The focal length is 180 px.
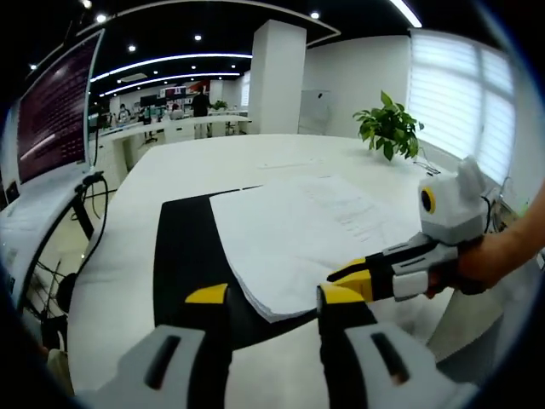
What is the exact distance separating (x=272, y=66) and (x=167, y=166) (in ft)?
8.64

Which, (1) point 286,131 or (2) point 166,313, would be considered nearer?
(2) point 166,313

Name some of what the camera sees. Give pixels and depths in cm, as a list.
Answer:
- potted plant (391, 127): 70.1 cm

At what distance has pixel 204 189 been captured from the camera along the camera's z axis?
40.3cm

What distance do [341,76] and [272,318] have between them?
3.66m

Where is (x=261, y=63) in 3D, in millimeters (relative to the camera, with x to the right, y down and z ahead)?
(-222, -2282, 2244)

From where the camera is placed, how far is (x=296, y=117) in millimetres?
2901

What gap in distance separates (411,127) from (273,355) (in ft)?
3.55

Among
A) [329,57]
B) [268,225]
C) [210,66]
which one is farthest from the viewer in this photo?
[210,66]

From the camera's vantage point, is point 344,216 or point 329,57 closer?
point 344,216

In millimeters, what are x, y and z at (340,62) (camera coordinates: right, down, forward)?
(1246, -2693, 2447)

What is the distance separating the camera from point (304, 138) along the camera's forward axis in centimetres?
108.4

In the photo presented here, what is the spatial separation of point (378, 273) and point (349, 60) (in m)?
3.63

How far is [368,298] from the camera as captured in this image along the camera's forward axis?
13.2cm

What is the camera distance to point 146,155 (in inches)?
26.70

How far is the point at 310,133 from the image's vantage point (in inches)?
137.93

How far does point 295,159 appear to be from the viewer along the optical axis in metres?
0.64

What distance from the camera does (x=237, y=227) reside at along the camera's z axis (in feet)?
0.95
